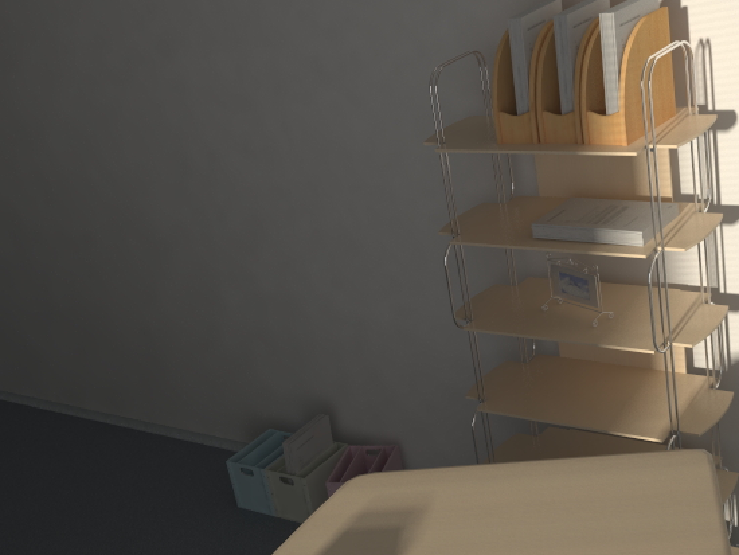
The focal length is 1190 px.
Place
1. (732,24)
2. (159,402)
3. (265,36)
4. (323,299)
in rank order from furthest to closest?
1. (159,402)
2. (323,299)
3. (265,36)
4. (732,24)

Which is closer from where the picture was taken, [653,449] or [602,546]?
[602,546]

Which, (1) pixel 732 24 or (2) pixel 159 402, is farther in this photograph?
(2) pixel 159 402

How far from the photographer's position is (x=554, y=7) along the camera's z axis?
116 inches

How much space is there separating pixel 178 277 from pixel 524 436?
1.57 meters

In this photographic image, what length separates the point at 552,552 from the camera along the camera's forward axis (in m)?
1.18

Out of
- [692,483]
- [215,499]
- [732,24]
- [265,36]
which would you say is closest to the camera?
[692,483]

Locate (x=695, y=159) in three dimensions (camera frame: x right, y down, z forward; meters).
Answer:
(0.83, -0.30, 3.08)

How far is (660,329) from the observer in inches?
117

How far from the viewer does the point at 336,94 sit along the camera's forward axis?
12.1 ft

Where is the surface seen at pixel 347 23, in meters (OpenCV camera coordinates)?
(-0.07, -0.75, 3.57)

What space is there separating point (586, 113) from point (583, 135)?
5cm

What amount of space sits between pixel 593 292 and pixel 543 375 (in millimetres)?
426

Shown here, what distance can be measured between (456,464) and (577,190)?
119 cm

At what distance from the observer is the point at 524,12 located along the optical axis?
9.44 ft

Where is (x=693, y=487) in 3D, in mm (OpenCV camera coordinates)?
(342, 221, 1245)

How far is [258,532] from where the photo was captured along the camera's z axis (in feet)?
13.4

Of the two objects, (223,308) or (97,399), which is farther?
(97,399)

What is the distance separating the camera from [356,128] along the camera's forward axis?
370cm

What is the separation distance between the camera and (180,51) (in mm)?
4020

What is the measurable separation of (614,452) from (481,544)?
7.54 feet

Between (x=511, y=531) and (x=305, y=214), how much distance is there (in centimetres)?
281

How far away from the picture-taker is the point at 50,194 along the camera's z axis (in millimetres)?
4761
